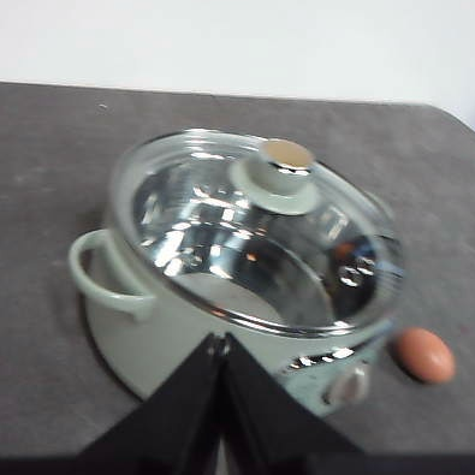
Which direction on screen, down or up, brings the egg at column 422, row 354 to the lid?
up
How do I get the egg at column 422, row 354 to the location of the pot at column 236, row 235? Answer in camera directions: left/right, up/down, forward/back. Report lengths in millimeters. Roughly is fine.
left 177 millimetres, up 113 millimetres, back 2 millimetres
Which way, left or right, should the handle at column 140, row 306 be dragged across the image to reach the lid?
right
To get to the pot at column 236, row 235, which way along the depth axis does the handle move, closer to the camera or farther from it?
farther
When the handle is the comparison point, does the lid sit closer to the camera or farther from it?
farther
